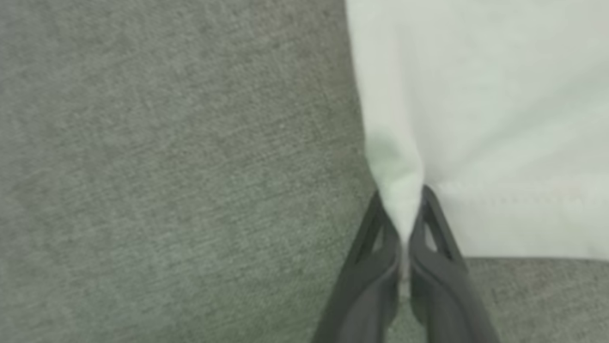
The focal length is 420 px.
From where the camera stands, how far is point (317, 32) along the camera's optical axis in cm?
9.5

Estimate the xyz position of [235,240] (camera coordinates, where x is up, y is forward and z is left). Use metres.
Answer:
(-0.017, 0.106, 0.016)

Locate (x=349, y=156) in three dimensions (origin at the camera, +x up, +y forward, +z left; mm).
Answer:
(3, 97, -10)

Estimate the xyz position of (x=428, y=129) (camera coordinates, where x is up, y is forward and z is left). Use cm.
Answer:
(1.0, 9.2, -2.8)

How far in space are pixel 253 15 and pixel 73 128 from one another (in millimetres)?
52

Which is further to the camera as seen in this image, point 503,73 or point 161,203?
point 161,203

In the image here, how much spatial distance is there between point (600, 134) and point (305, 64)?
0.070m

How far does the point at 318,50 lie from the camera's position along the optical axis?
0.096 m

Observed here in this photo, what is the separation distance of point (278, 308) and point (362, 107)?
2.10 inches

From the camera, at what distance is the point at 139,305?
0.113m

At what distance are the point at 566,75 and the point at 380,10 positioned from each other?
44mm

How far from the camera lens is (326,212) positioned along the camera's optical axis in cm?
10.0

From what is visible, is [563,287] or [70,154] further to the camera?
[70,154]

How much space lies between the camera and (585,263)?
0.090 m

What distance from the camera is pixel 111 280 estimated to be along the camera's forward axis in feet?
0.375

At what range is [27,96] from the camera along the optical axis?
11.3 cm

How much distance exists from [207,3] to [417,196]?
0.212 feet

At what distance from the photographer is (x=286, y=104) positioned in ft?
0.325

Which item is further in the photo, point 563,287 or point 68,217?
point 68,217

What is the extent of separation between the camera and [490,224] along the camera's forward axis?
93 mm

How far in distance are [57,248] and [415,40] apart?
10.1 centimetres
